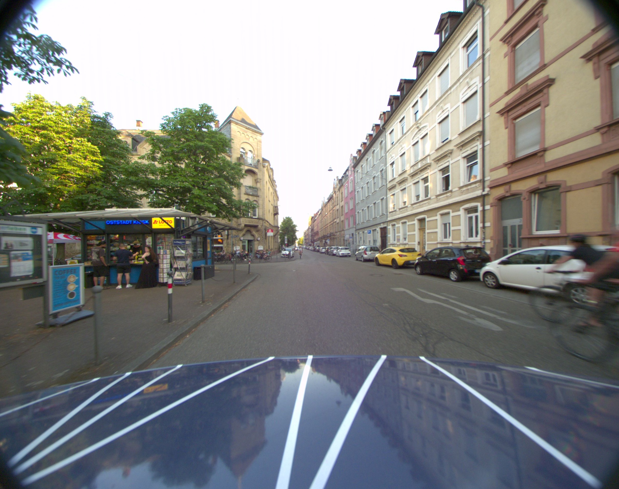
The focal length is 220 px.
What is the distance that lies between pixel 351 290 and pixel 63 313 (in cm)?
743

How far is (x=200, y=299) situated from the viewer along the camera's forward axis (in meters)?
6.87

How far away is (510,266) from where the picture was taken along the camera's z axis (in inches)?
270

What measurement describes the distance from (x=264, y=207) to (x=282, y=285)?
22.1 meters

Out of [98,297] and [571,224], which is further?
[571,224]

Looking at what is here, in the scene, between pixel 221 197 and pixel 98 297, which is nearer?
pixel 98 297

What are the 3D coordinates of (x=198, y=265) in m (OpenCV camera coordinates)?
(-5.45, 0.89, 10.54)

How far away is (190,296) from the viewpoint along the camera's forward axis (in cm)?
734

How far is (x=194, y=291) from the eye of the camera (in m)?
8.06

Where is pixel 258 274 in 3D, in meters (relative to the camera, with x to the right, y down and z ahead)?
(-3.29, 1.75, 13.62)

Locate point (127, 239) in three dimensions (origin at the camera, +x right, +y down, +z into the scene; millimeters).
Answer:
(-8521, -351, 10123)

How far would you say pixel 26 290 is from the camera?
3837 mm

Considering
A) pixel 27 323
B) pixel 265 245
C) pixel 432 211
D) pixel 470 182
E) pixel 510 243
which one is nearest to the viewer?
pixel 27 323

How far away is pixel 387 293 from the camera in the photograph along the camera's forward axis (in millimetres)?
7557

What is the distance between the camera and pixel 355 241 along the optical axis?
129ft

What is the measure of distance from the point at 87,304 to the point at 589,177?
14445mm

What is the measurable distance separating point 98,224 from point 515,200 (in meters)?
18.8

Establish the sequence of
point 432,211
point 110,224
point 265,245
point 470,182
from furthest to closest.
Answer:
point 265,245
point 432,211
point 470,182
point 110,224

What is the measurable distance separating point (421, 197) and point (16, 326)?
22.0 meters

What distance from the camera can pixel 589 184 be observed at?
7996mm

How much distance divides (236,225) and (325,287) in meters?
21.2

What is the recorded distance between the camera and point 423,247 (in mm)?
19024

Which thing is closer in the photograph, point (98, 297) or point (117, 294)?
point (98, 297)
